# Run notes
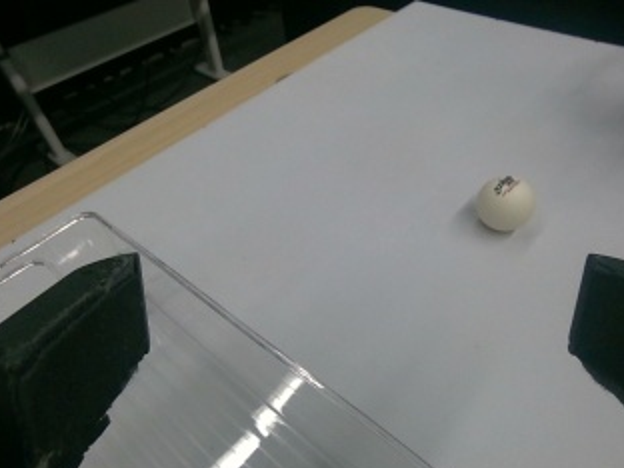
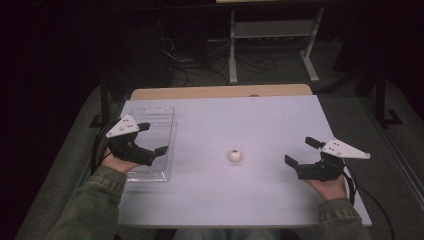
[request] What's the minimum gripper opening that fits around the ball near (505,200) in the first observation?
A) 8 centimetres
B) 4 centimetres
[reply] B
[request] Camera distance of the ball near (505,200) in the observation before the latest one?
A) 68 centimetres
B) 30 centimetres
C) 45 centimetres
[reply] B
